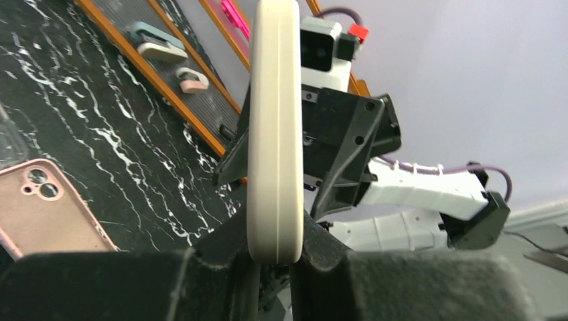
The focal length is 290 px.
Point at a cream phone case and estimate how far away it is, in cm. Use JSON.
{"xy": [274, 195], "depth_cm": 6.4}
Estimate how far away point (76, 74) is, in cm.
37.9
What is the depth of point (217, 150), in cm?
56.5
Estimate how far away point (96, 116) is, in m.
0.382
